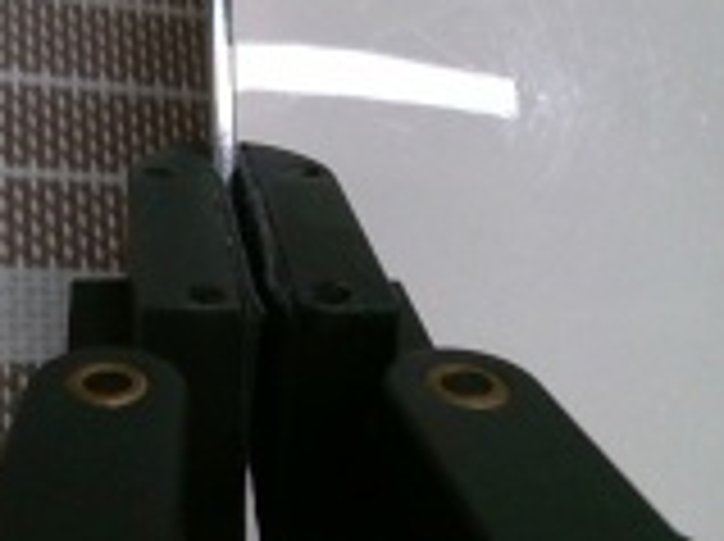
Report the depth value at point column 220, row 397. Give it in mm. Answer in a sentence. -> The z-distance from the camera to point column 220, row 397 is 76mm.
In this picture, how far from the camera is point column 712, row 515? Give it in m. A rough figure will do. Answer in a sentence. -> Point column 712, row 515 sits 0.14m from the camera.
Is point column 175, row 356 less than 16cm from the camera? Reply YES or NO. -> YES
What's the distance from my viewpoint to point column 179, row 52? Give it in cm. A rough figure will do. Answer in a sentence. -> In camera coordinates, point column 179, row 52 has a depth of 13cm.
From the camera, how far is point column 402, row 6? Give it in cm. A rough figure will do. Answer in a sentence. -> Point column 402, row 6 is at a depth of 14cm.
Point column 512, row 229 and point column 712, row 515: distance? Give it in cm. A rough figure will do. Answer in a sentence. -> The distance separating point column 512, row 229 and point column 712, row 515 is roughly 4cm.
